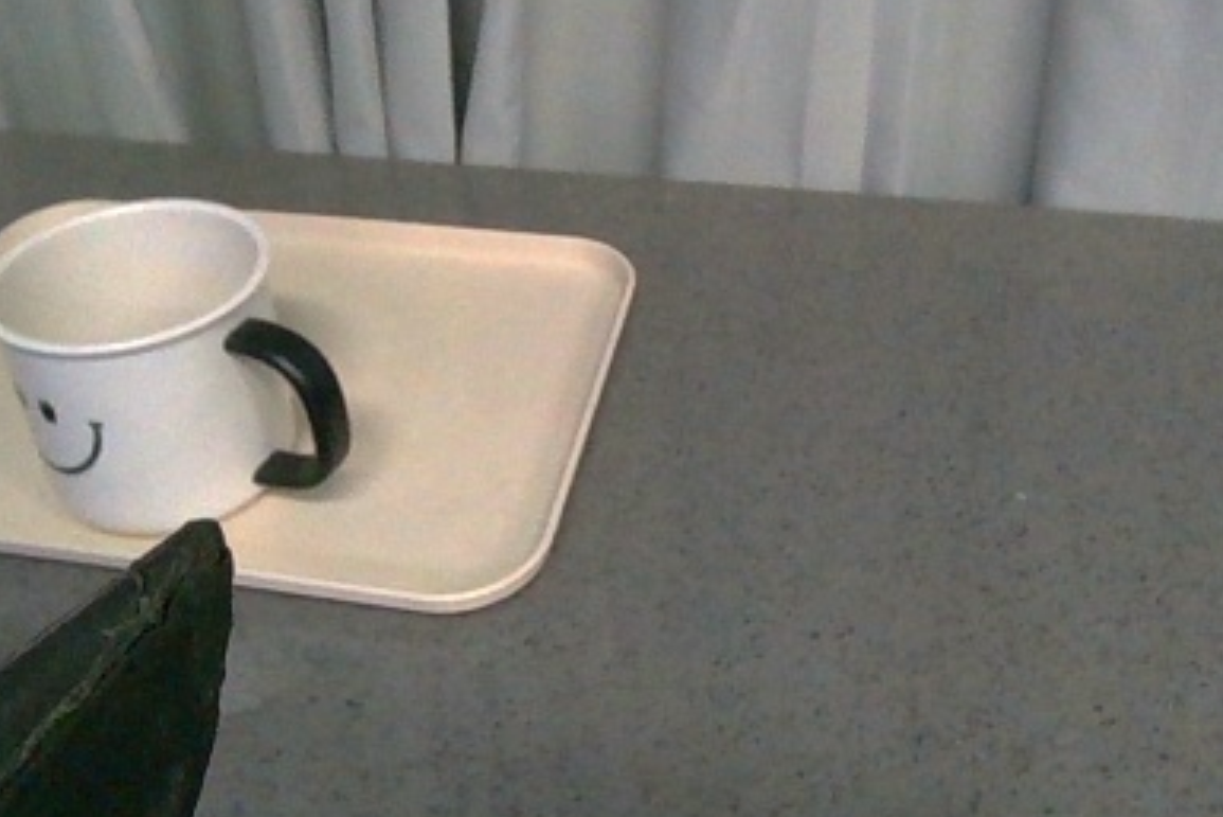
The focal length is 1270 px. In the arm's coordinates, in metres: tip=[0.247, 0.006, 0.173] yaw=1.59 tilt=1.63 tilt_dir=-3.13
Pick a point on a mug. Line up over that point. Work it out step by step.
Mug: at (160, 379)
Spot straight below the gripper: below the image
Gap right in the image ≈ -0.167 m
Gap up in the image ≈ 0.265 m
Image right, in the arm's axes = (cos(yaw), sin(yaw)) = (cos(1.59), sin(1.59)) = (-0.019, 1.000)
Image up, in the arm's axes = (-sin(yaw), cos(yaw)) = (-1.000, -0.019)
Move = gap right × image right + gap up × image up = -0.167 × (-0.019, 1.000) + 0.265 × (-1.000, -0.019) = (-0.262, -0.172) m
Target = tip + move = (0.247, 0.006) + (-0.262, -0.172) = (-0.015, -0.166) m
Length of the move = √((-0.262)² + (-0.172)²) = 0.313 m
Already lined up (within 0.02 m)? 0.313 ≥ 0.02, so no
